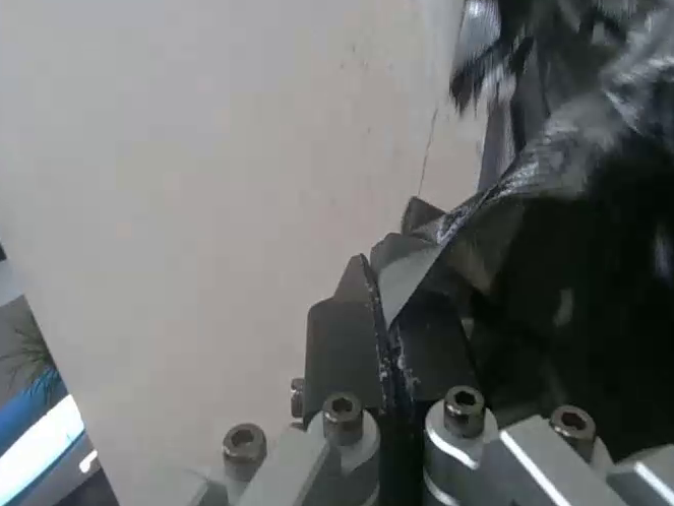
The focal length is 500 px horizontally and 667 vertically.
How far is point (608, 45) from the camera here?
0.165 metres

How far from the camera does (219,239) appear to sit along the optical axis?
1.522ft

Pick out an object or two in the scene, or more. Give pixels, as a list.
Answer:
- trash bag [491, 219]

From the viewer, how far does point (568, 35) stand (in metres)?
0.174

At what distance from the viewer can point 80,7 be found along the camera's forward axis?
0.538 meters

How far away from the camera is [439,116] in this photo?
24.9 cm
